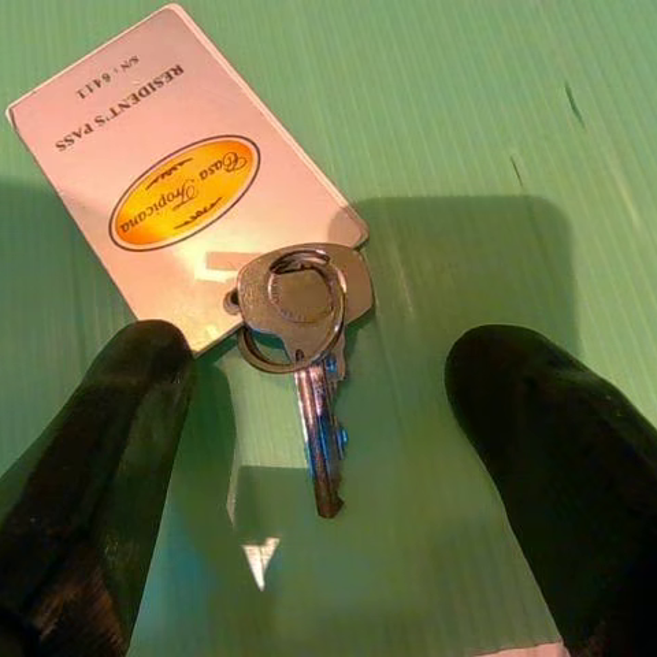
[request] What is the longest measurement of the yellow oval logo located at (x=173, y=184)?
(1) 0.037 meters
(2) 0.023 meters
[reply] (1) 0.037 meters
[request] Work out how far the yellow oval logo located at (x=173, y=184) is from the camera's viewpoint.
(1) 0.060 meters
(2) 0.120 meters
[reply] (2) 0.120 meters
